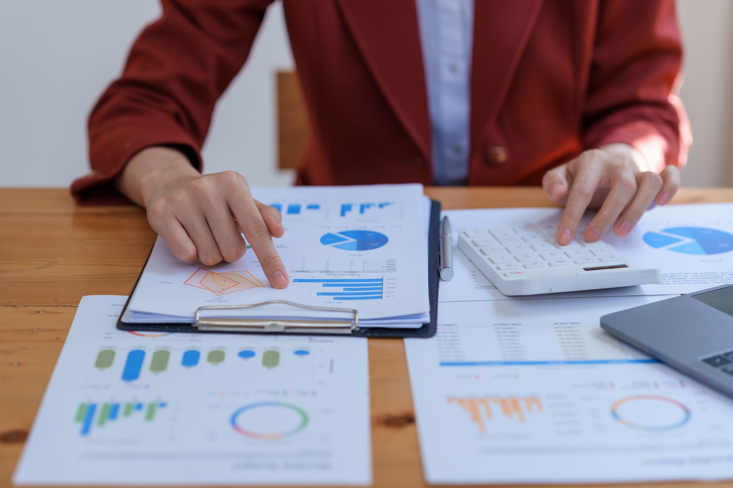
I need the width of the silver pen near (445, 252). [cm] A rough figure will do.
My estimate is 1 cm.
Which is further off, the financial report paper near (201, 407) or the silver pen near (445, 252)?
It would be the silver pen.
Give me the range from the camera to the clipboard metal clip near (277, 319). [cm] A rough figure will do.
Approximately 58 cm.
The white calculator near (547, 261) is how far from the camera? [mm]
The white calculator near (547, 261) sits about 638 mm away.
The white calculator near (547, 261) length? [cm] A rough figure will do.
Approximately 16 cm.
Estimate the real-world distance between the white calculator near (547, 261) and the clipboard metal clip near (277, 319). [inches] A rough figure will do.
About 9 in.
